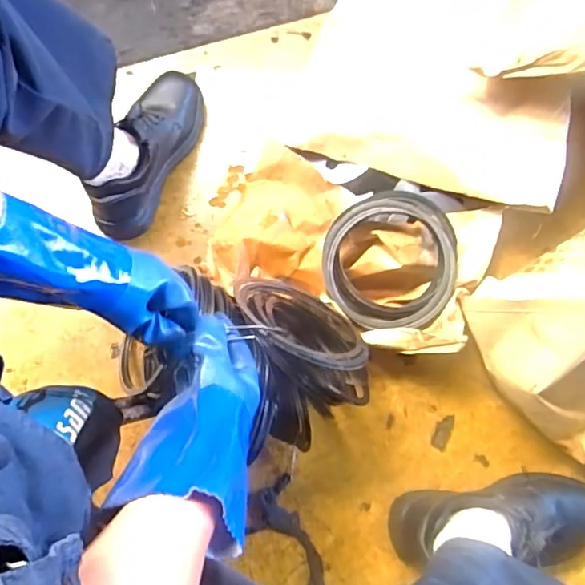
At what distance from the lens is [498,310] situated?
2.254 ft

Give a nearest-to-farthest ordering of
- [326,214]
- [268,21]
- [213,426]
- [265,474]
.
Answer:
[213,426], [265,474], [326,214], [268,21]

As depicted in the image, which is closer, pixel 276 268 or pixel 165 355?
pixel 165 355

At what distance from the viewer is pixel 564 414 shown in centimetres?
68.2

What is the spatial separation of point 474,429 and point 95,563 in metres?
0.562

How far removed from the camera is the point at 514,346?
0.674 meters

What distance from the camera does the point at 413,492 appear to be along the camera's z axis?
71.9 cm

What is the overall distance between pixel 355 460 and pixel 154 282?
0.396m

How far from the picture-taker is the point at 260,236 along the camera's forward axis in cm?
79.4

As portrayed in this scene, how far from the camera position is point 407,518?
0.671 metres

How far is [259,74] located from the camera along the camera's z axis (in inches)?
34.74

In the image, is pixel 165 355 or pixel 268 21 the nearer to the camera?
pixel 165 355

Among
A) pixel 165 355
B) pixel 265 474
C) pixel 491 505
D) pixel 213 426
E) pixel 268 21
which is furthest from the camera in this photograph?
pixel 268 21

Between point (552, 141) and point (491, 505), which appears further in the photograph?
point (552, 141)

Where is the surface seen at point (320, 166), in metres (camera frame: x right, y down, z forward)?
(0.042, -0.185, 0.799)

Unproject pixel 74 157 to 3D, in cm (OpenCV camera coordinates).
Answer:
(-25.3, -15.7, 63.5)

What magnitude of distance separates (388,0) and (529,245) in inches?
17.89

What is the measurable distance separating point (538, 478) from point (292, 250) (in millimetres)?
445

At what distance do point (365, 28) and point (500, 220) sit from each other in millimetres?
383

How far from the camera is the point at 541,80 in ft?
2.412

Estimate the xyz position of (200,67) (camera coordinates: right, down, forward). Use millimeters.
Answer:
(-146, -357, 866)

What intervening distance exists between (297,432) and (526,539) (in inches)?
11.13

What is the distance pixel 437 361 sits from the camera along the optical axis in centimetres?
75.9
